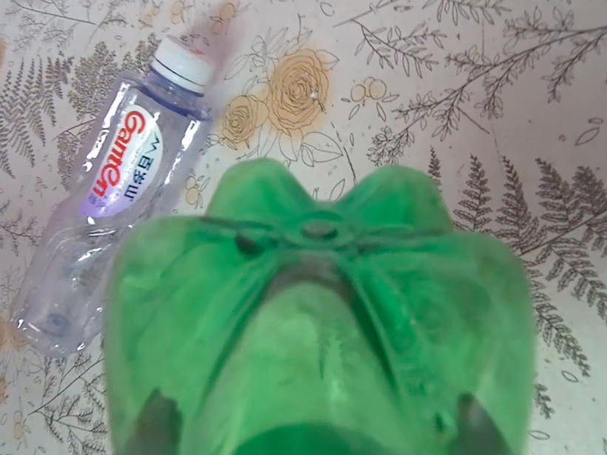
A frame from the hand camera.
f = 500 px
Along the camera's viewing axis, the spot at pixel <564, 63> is 18.5cm out.
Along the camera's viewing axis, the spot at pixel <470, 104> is 20.5cm out.
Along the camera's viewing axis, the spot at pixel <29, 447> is 37.7cm out.
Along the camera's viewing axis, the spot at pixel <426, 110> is 21.7cm out.
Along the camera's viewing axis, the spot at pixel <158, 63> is 25.9cm out.
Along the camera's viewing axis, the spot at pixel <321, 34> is 25.1cm out.
